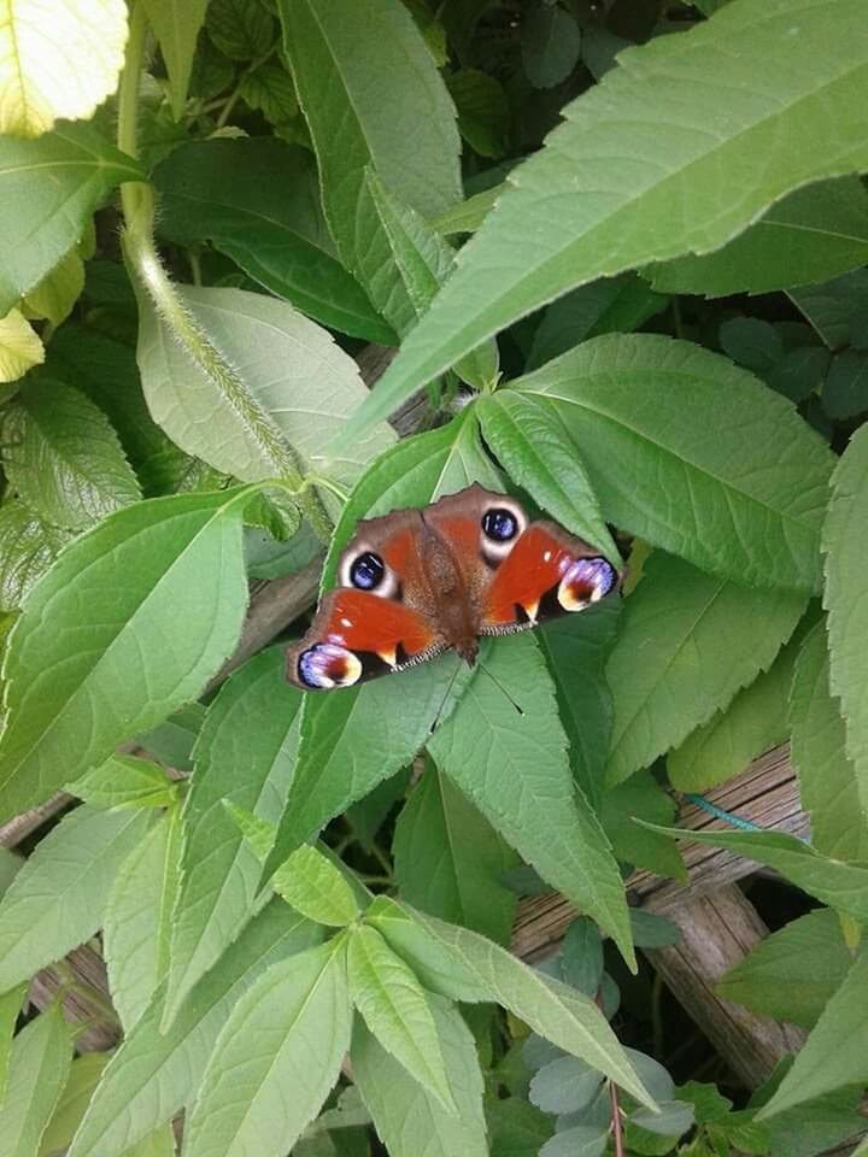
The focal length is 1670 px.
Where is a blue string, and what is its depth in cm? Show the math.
Location: (722, 814)
Edge pixels: (685, 794), (761, 830)
Span in the image = √((761 - 685)² + (830 - 794)²) = 84 px
Real span ≈ 1.7 cm
Distance from the camera = focal length · real span / span in the image = 1670 · 1.7 / 84 = 33.8 cm
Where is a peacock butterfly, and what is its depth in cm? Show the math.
Location: (444, 587)
Edge pixels: (287, 655), (581, 541)
Span in the image = √((581 - 287)² + (655 - 541)²) = 315 px
Real span ≈ 4.8 cm
Distance from the camera = focal length · real span / span in the image = 1670 · 4.8 / 315 = 25.4 cm
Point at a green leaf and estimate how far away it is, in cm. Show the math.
Location: (380, 704)
Edge pixels: (268, 874), (452, 422)
Span in the image = √((452 - 268)² + (874 - 422)²) = 488 px
Real span ≈ 7.3 cm
Distance from the camera = focal length · real span / span in the image = 1670 · 7.3 / 488 = 25.0 cm
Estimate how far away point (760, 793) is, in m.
0.343
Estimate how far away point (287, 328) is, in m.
0.296
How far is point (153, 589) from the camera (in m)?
0.256
